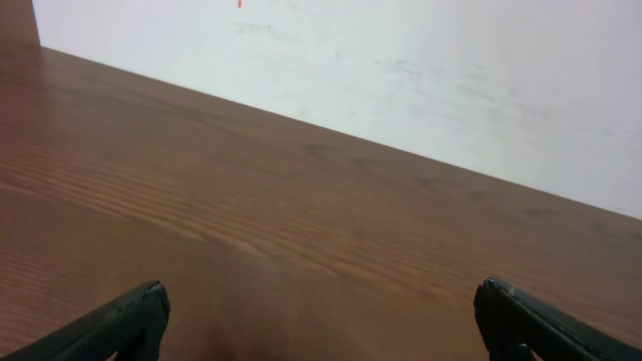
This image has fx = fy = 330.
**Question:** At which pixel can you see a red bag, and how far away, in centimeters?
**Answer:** can't see any red bag

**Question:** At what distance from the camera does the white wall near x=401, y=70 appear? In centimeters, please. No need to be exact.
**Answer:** 54

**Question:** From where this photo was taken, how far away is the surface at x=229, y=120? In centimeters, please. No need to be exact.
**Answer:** 54

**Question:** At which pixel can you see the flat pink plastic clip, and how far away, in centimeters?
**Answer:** not in this picture

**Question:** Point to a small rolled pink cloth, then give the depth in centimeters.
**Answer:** can't see any small rolled pink cloth

